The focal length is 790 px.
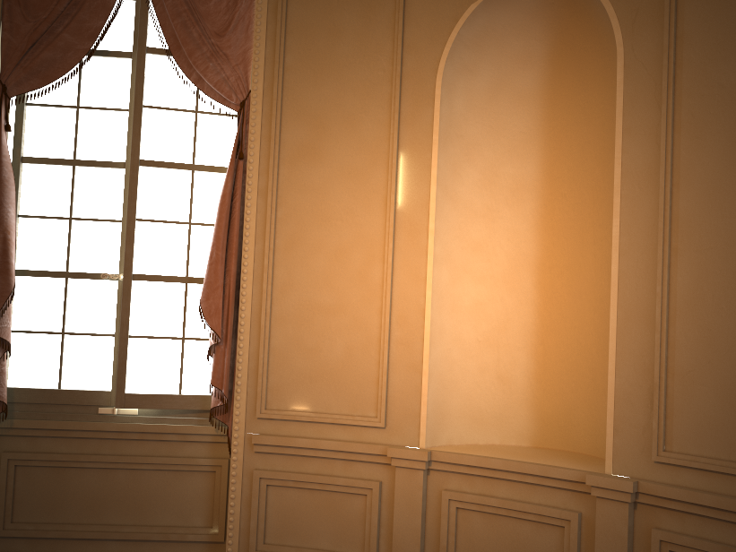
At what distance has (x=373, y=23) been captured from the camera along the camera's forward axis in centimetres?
411

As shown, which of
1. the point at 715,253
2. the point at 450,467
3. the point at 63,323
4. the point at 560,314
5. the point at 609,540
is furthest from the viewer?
the point at 63,323

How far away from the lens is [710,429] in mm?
2938

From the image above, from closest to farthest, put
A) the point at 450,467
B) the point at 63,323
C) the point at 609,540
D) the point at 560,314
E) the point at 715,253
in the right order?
1. the point at 715,253
2. the point at 609,540
3. the point at 450,467
4. the point at 560,314
5. the point at 63,323

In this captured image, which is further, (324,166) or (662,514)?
(324,166)

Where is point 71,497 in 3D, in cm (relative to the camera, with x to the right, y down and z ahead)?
(-160, 120, 441)

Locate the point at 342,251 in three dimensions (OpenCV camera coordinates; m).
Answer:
(-0.13, -0.13, 4.07)

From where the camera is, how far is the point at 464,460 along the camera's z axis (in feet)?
12.0

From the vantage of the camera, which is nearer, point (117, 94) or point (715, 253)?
point (715, 253)

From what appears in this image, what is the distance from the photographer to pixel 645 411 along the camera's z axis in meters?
3.15

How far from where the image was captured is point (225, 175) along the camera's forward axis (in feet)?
14.8

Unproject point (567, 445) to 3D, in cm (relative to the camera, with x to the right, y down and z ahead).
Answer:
(98, 84, 386)

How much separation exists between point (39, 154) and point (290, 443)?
2.13 m

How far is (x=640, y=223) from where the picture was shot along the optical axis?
3240 millimetres

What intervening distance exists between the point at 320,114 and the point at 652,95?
1705mm

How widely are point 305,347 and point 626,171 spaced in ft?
5.94

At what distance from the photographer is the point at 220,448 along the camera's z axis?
4.42 meters

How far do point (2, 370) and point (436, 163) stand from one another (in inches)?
97.3

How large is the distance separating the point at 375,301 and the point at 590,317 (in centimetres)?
106

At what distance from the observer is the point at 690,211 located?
3.08 m

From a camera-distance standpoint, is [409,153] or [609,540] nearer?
[609,540]

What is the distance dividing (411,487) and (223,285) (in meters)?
1.42

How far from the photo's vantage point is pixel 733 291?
2908mm
